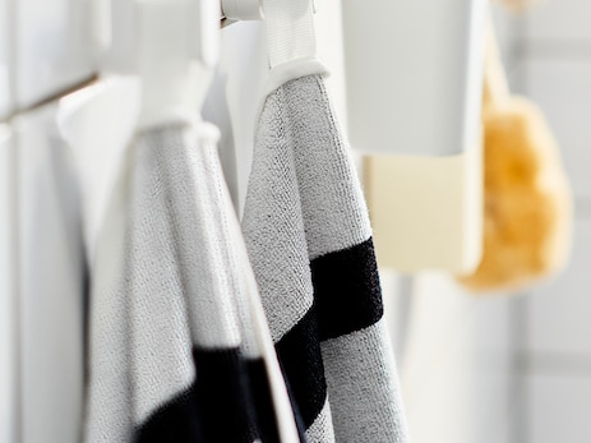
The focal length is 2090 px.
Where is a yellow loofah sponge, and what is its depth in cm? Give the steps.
Position in the image: (520, 194)
Edge pixels: (494, 56), (525, 286)
Apparent span = √((525 - 494)² + (286 - 56)²) = 232 px
Physical span ≈ 16.6 cm
Distance from the camera = focal length × physical span / apparent span = 2090 × 16.6 / 232 = 149.5 cm
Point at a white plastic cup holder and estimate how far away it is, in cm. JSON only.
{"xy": [414, 35], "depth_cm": 99.5}
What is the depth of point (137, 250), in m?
0.74
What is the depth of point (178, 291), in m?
0.75
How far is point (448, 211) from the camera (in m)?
1.21
